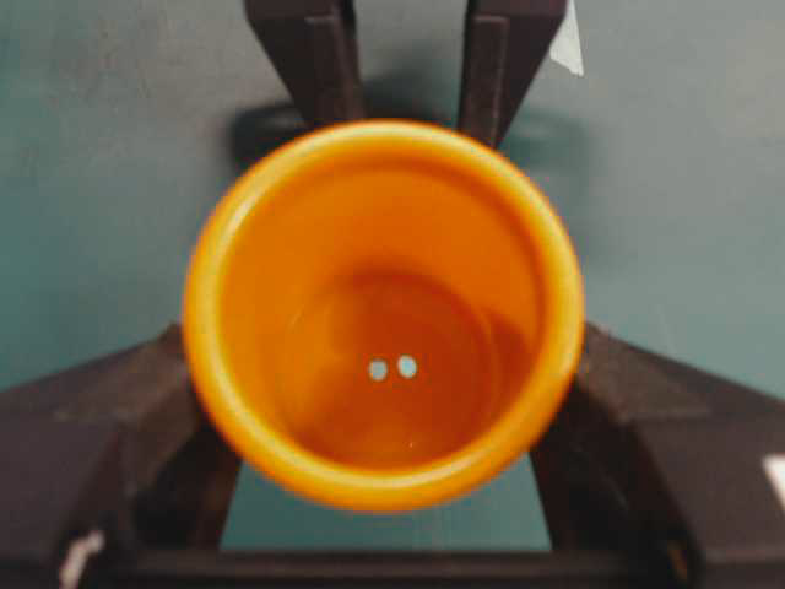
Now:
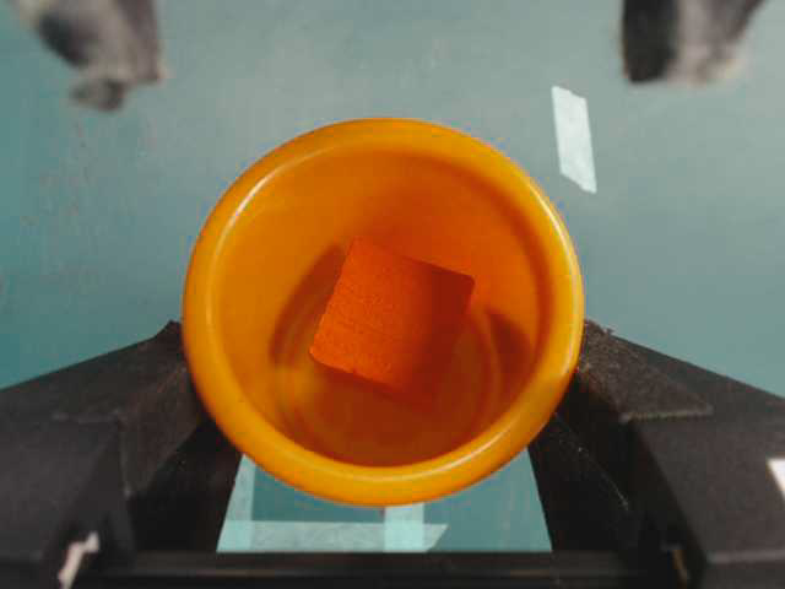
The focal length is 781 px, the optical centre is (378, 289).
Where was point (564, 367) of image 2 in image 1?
moved
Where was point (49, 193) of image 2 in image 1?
[73, 76]
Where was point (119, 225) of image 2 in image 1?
[137, 102]
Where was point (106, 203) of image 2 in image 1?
[125, 84]
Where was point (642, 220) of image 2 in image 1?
[626, 99]
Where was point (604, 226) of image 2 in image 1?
[591, 104]
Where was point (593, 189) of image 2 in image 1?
[581, 72]
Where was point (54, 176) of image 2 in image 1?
[77, 61]
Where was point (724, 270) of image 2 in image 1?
[704, 142]
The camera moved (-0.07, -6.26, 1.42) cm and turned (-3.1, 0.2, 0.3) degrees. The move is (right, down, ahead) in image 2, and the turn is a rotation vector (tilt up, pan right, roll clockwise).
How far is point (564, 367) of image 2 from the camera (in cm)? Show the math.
In image 1: it moved, so can't triangulate
Depth ≈ 10.8 cm
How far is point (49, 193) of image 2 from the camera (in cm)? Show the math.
In image 1: (73, 76)
Lens distortion: small
Without the rotation = (73, 76) rotated by (3.1, -0.2, -0.3) degrees = (64, 31)
Disparity in y = 31 − 193 = -162 px
Pixels from centre = 31 − 289 = -258 px
Depth = (focal length × move down − pixels from centre × move ahead) / disparity = (781 × (-6.26) − (-258) × 1.42) / (-162) = (-4889.06 − (-366.36)) / (-162) = -4522.7 / (-162) = 27.9 cm
